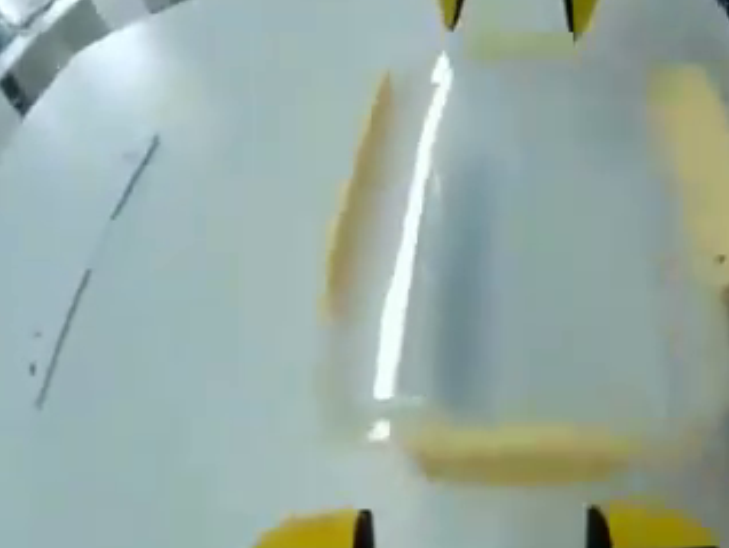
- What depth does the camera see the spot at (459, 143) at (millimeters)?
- 306 mm
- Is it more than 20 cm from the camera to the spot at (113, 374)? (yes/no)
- yes
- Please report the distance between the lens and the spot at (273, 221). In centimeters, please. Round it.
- 32 cm
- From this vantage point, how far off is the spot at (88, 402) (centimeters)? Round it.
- 29 cm
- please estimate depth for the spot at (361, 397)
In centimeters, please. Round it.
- 23 cm
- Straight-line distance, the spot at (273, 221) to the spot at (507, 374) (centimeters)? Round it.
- 19 cm
